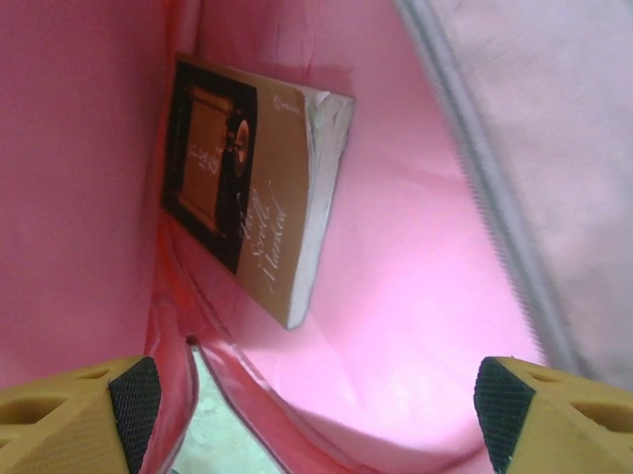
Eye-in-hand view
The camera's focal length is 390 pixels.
If one arm comes in from the left edge of the photo and another from the right, which arm is nearer to the bag near 487,158, left or right?
Answer: right
The bag near 487,158 never gets reached by a sideways scan starting at the image centre if the scan goes which way, left or right?
Answer: left
